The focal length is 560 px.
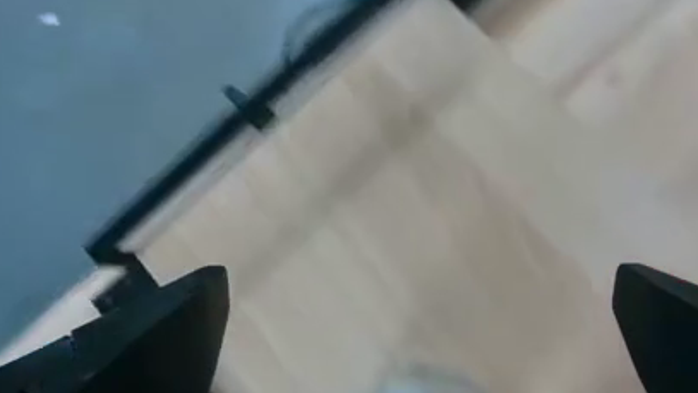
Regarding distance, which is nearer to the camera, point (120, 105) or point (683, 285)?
point (683, 285)

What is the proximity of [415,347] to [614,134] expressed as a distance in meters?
0.240

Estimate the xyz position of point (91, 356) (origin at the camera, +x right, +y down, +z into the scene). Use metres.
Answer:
(-0.032, 0.020, 0.070)

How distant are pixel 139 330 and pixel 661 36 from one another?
0.427 metres

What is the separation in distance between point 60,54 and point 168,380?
1.630 metres

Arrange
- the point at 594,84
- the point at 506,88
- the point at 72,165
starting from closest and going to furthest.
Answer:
1. the point at 506,88
2. the point at 594,84
3. the point at 72,165

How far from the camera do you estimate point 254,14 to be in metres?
1.407

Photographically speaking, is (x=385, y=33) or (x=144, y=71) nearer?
(x=385, y=33)

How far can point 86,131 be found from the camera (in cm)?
144.0

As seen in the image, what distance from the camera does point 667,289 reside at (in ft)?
0.290

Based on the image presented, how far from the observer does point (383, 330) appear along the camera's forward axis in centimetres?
25.0

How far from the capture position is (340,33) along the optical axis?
242 mm

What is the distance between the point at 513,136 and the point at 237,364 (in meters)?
0.165

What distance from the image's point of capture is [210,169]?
0.812 ft

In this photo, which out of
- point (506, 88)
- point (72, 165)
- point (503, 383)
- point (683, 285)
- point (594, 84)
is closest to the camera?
point (683, 285)

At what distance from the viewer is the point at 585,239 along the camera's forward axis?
24.1cm

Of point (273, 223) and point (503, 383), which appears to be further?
point (273, 223)

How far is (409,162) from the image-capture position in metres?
0.260

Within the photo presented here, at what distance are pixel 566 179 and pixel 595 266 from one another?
0.134 ft

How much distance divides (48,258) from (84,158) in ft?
0.859

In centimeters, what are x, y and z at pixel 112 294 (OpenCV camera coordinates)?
(-16.9, 7.0, 40.4)

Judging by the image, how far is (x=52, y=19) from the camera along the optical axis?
1.505 metres

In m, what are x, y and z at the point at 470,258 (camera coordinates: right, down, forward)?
(0.055, 0.028, 0.248)
